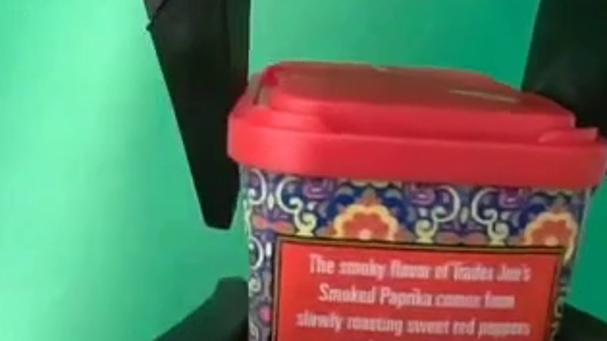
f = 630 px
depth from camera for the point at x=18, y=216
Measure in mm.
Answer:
~303 mm
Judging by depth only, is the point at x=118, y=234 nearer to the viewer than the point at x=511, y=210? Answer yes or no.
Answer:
No
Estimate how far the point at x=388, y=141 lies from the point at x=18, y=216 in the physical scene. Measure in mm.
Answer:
~277 mm
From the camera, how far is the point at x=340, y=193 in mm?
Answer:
~71 mm
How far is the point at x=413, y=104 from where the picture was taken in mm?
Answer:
~72 mm
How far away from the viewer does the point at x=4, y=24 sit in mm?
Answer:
~359 mm
